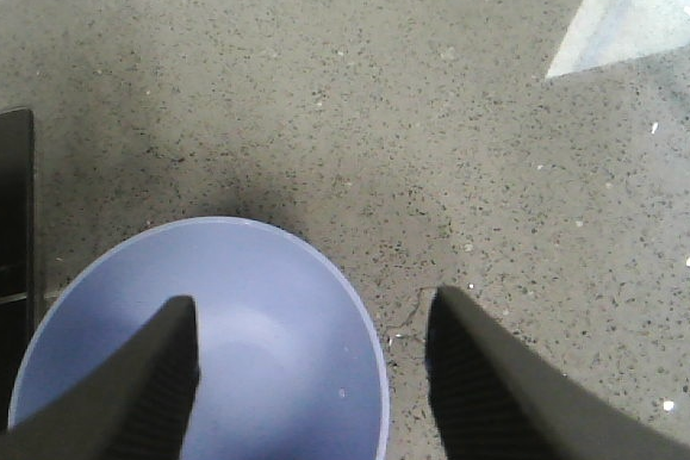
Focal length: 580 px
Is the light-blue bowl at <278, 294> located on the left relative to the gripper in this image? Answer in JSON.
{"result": true}

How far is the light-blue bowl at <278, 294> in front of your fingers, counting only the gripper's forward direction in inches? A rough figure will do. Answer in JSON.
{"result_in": 7}

